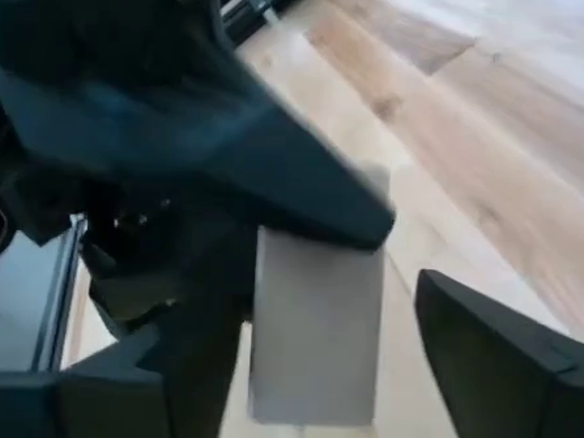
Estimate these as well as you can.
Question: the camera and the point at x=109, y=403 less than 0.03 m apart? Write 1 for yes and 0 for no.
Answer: 0

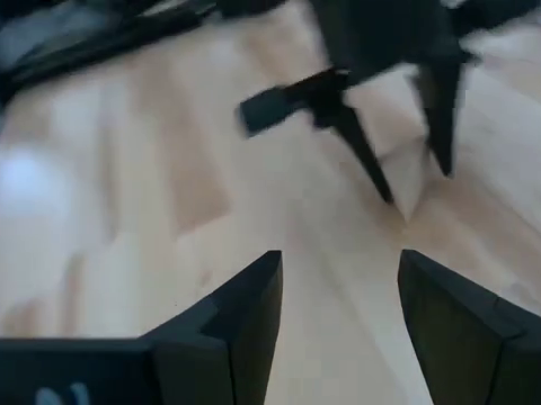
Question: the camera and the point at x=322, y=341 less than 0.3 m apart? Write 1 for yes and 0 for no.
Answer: 1

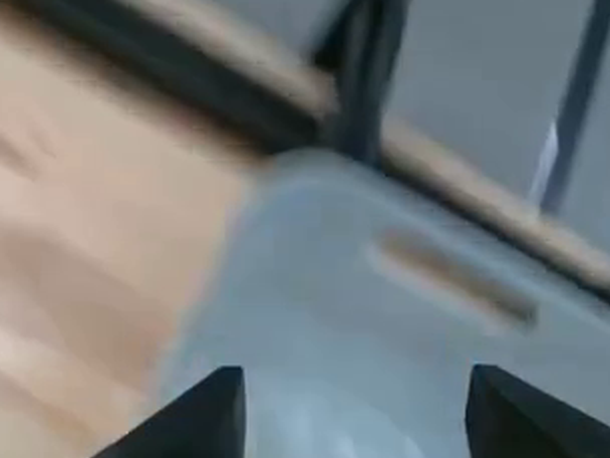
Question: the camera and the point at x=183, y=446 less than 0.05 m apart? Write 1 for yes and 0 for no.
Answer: 0

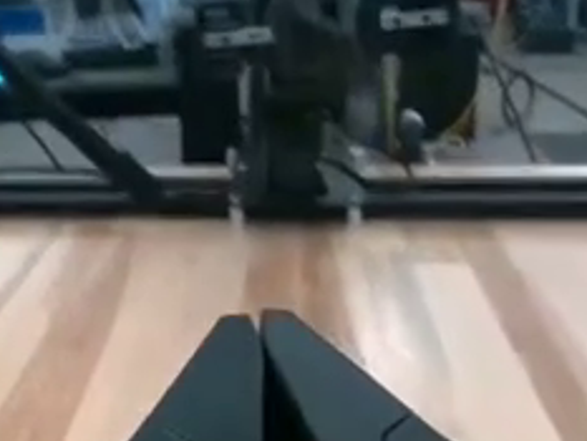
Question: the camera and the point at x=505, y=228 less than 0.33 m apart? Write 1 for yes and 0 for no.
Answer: 0

